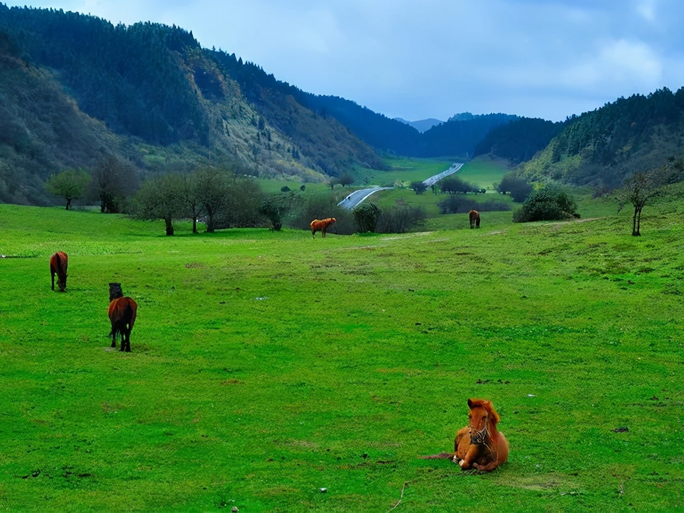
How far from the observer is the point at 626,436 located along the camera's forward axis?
14.6m

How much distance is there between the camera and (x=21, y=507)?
35.4ft

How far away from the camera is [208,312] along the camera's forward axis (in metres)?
28.9

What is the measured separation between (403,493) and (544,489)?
7.63ft

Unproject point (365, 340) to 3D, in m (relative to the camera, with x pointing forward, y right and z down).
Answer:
(24.66, 0.84, 2.97)

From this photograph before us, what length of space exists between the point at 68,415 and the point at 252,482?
573cm

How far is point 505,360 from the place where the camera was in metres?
22.1

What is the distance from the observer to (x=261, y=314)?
2864cm

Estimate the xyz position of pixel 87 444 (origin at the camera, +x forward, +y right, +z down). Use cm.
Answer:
(1372, -495, 365)

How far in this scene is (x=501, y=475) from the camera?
12051 millimetres

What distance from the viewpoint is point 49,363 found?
64.9 feet

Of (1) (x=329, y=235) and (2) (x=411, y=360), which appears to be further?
(1) (x=329, y=235)

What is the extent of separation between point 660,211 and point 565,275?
88.8 ft

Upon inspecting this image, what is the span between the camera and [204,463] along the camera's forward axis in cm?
1285

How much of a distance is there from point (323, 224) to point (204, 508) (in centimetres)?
5576

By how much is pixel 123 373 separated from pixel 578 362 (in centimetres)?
1365

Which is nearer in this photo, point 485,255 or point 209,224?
point 485,255

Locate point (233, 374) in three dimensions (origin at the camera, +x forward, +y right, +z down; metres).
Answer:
(19.82, -3.05, 3.34)

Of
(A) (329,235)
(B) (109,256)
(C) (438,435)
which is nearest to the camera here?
(C) (438,435)

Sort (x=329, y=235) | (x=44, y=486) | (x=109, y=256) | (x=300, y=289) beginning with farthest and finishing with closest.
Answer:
1. (x=329, y=235)
2. (x=109, y=256)
3. (x=300, y=289)
4. (x=44, y=486)

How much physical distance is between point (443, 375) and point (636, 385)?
5.30m

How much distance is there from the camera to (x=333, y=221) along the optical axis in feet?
221

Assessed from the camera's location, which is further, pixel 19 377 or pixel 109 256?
pixel 109 256
